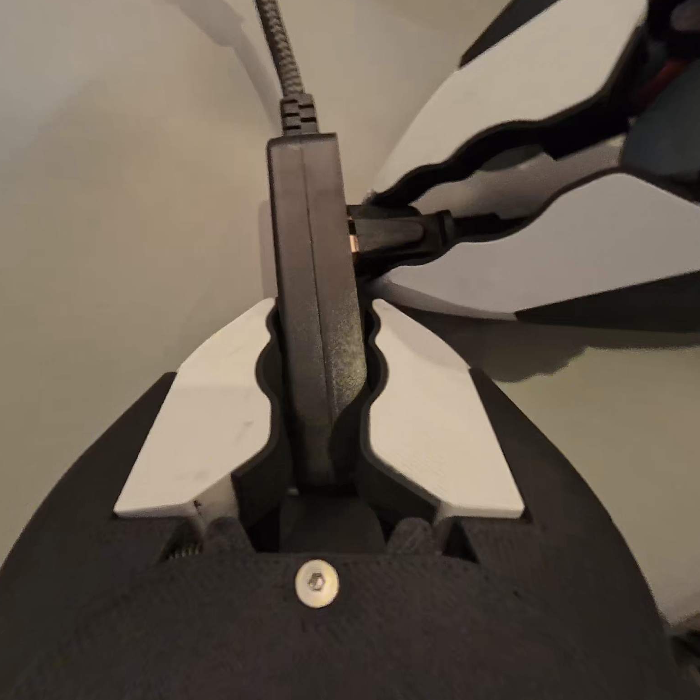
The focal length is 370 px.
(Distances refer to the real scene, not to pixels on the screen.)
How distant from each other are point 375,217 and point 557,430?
0.349ft

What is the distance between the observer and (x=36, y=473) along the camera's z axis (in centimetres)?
13.0

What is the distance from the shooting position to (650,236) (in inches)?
3.33

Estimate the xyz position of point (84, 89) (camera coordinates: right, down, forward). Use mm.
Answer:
(-125, -123, 157)

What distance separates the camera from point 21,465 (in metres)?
0.13

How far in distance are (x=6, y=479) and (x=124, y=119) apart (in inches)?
6.21

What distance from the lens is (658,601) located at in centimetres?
14.0

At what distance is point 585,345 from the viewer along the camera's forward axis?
0.15 meters

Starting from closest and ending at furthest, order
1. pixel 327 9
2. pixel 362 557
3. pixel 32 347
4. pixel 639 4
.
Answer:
1. pixel 362 557
2. pixel 639 4
3. pixel 32 347
4. pixel 327 9

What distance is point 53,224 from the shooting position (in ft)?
0.48

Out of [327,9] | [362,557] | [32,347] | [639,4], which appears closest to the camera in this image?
[362,557]

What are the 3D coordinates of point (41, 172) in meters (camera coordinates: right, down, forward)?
(-0.137, -0.079, 0.149)

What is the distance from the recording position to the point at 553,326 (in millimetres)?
154

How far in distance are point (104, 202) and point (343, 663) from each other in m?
0.18

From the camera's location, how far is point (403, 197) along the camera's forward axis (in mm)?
128

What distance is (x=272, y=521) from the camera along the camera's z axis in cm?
13.4

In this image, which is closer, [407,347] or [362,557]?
[362,557]

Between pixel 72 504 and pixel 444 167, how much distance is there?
12.2 cm

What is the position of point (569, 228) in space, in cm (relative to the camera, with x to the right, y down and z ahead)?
(5.4, -3.1, 9.3)

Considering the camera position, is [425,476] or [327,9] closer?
[425,476]

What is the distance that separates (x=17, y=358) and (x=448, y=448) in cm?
16.2
